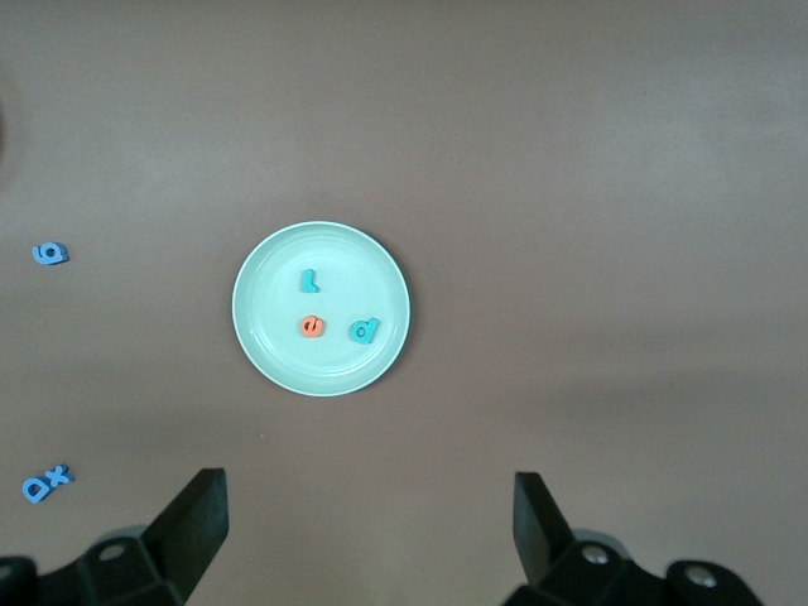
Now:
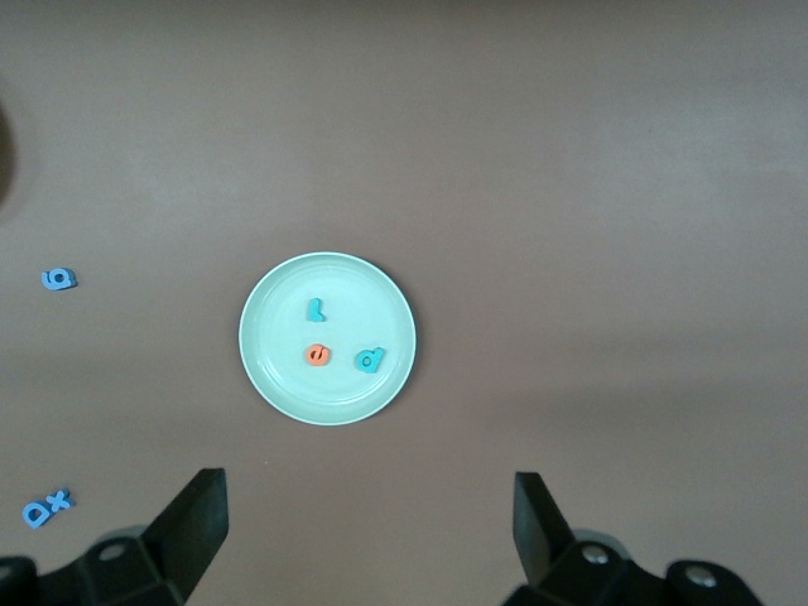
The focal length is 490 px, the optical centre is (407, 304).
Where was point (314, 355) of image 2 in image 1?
[309, 326]
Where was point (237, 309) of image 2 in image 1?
[230, 281]
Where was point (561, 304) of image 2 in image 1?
[556, 272]
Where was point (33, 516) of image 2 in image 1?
[32, 491]
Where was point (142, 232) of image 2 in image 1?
[132, 205]
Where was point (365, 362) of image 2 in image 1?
[359, 333]
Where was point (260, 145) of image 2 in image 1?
[250, 115]
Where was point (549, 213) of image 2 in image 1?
[543, 180]
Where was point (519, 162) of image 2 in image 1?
[512, 127]
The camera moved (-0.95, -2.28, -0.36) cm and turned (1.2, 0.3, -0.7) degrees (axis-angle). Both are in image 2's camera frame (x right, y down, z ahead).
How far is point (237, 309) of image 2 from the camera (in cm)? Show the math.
Match in image 1: (230, 281)
Lens distortion: small
Corrected for the turn = (230, 281) rotated by (-1.2, -0.3, 0.7) degrees = (227, 289)
Parallax in y = 289 - 309 = -20 px
Pixels from centre = 289 - 304 = -15 px
Depth = (focal length * move down - pixels from centre * move ahead) / parallax = (490 * (-2.28) - (-15) * (-0.36)) / (-20) = (-1117.2 - 5.4) / (-20) = -1122.6 / (-20) = 56.1 cm
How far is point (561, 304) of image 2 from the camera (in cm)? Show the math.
Match in image 1: (556, 272)
Lens distortion: small
Corrected for the turn = (556, 272) rotated by (-1.2, -0.3, 0.7) degrees = (553, 284)
Parallax in y = 284 - 304 = -20 px
Pixels from centre = 284 - 304 = -20 px
Depth = (focal length * move down - pixels from centre * move ahead) / parallax = (490 * (-2.28) - (-20) * (-0.36)) / (-20) = (-1117.2 - 7.2) / (-20) = -1124.4 / (-20) = 56.2 cm
